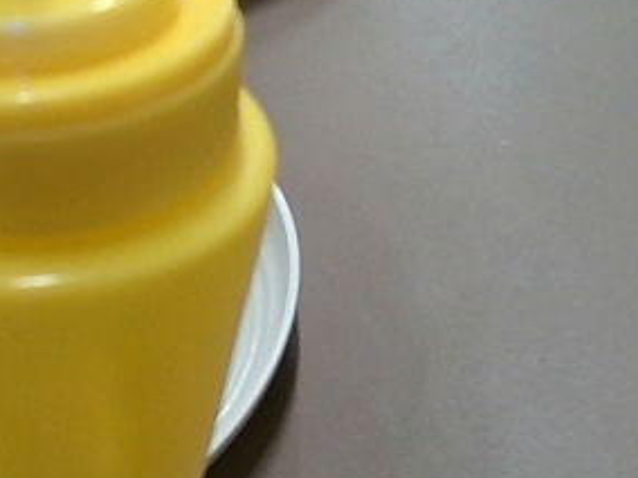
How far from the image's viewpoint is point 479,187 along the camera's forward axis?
0.332 m

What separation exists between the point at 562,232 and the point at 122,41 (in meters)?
0.262

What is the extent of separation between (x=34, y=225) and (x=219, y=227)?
0.056 ft

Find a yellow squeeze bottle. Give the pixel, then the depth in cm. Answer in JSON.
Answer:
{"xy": [30, 221], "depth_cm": 6.9}

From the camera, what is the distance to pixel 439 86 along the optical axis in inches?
14.65

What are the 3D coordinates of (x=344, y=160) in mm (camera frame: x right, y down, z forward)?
(9, -30, 352)

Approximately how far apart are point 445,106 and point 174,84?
11.85 inches

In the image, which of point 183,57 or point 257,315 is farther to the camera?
point 257,315

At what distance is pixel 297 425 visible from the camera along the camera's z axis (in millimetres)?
276

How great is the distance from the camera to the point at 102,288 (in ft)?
0.235

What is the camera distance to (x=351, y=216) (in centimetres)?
33.2

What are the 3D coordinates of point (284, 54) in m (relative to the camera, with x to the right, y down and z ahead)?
(-0.017, -0.083, 0.403)

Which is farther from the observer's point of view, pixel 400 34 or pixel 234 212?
pixel 400 34

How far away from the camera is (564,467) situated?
256 millimetres

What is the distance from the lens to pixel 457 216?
0.325 m

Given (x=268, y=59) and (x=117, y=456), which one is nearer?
(x=117, y=456)

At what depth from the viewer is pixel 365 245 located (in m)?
0.322
